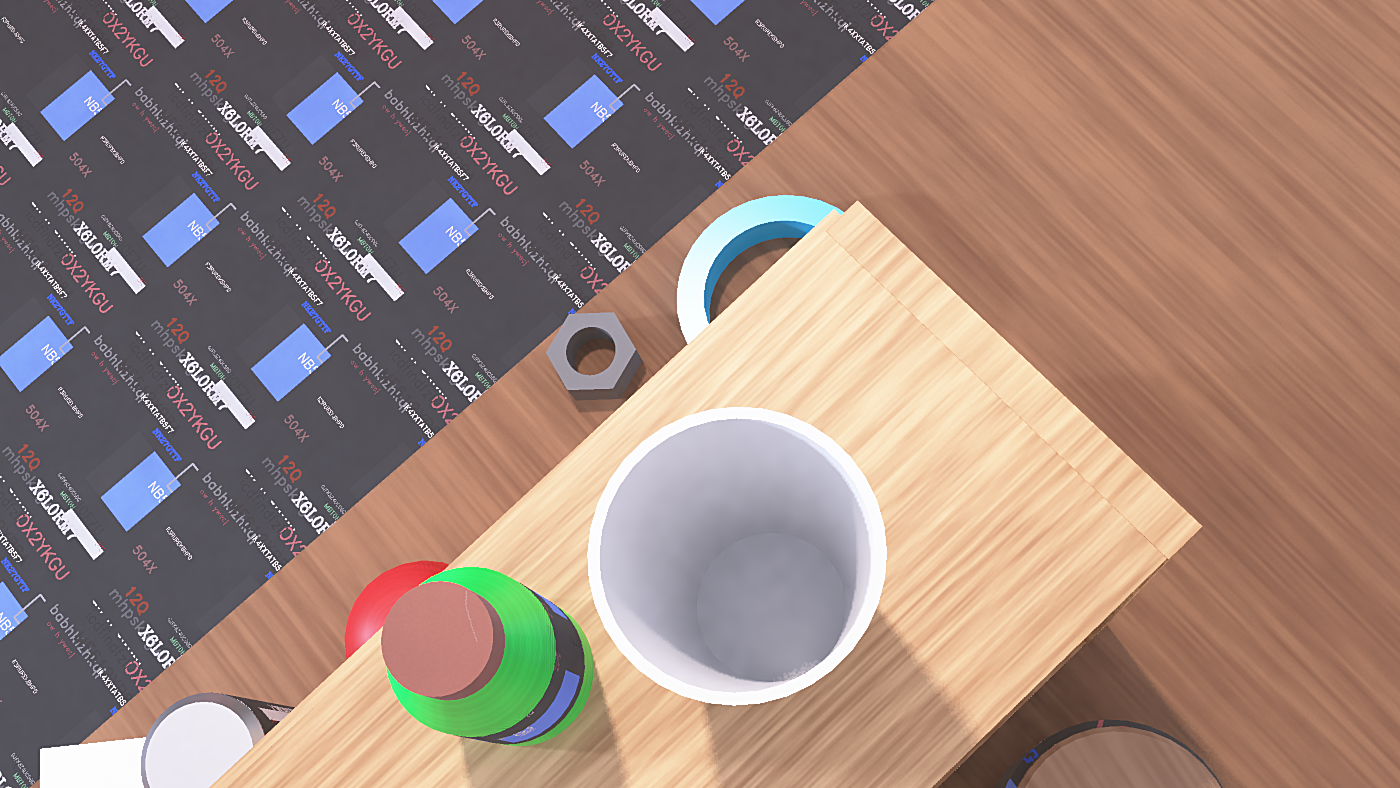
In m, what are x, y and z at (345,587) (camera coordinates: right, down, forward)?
(-0.173, 0.095, 0.804)

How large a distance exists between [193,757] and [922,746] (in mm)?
313

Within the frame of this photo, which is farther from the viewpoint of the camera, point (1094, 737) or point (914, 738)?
point (1094, 737)

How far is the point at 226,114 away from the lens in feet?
6.412

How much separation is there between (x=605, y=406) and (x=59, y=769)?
0.303m

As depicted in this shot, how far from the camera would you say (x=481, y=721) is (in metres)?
0.446

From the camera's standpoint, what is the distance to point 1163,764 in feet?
1.984

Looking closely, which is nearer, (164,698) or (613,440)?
(613,440)

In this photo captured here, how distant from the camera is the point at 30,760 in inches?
70.29

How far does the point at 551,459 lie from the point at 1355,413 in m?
0.380

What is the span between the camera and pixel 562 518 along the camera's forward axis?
1.742 feet

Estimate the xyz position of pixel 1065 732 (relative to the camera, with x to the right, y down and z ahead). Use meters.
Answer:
(0.140, 0.130, 0.630)

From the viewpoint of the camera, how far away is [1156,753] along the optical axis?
1.988 ft

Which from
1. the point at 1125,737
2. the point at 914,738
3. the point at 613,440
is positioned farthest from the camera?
the point at 1125,737

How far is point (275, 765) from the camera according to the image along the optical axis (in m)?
0.522

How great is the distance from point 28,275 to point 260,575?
474mm

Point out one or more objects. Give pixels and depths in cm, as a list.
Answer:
- cup (737, 556): 51.7 cm

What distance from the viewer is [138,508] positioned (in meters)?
1.843
